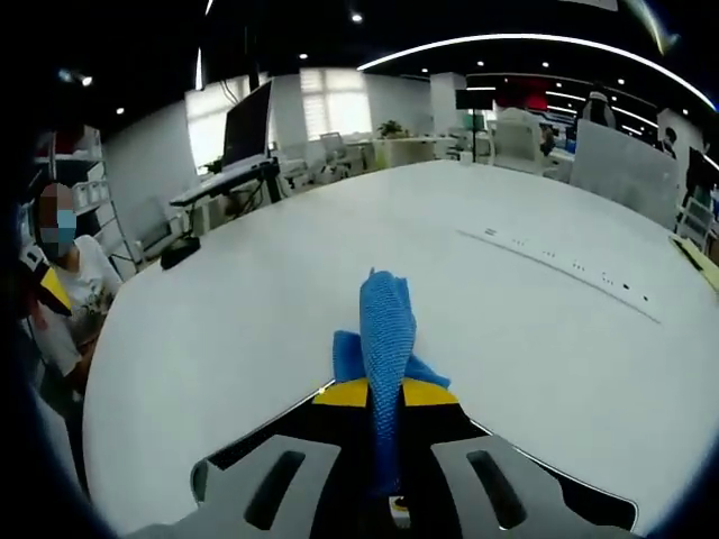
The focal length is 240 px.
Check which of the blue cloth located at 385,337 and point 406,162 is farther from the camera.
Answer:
point 406,162
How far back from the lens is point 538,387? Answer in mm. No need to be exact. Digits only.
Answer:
109
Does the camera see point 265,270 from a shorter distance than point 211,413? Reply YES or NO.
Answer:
NO.
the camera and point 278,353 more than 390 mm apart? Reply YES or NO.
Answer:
NO.
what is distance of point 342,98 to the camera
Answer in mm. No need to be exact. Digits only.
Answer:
4057
